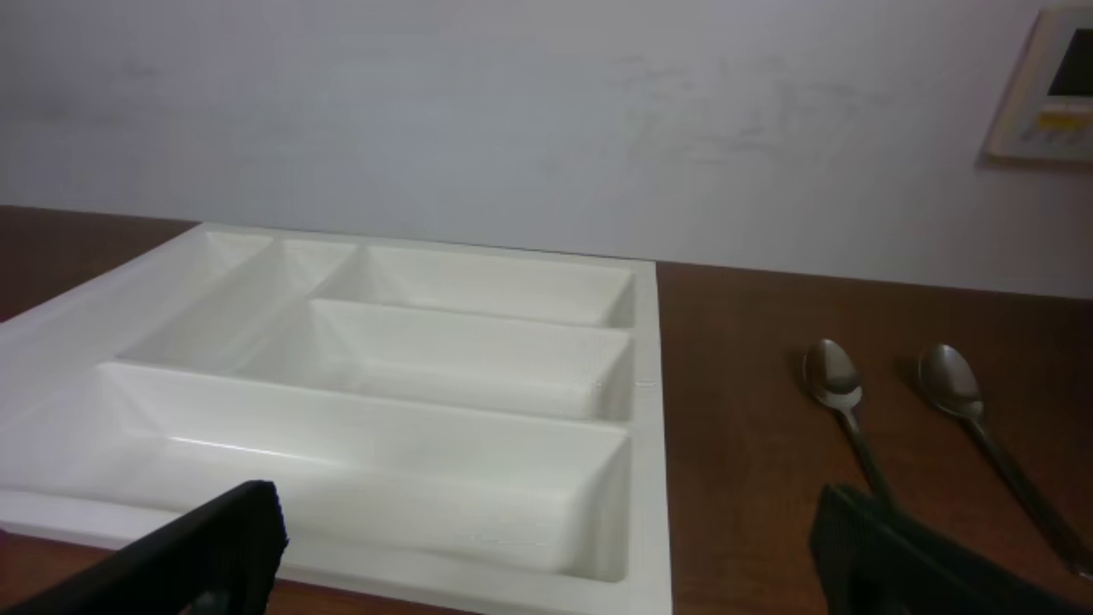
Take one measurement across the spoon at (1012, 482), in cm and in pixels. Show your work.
Actual span ≈ 16.7 cm
Edge pixels: (926, 349), (1062, 560)
Span in the image = √((1062 - 926)² + (560 - 349)²) = 251 px
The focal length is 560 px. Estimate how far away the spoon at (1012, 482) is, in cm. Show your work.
Distance = focal length · actual span / span in the image = 560 · 16.7 / 251 = 37.3 cm
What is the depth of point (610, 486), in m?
0.302
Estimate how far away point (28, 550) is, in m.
0.276
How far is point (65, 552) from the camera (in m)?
0.275
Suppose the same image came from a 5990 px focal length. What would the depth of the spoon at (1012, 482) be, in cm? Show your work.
Distance = focal length · actual span / span in the image = 5990 · 16.7 / 251 = 398.5 cm
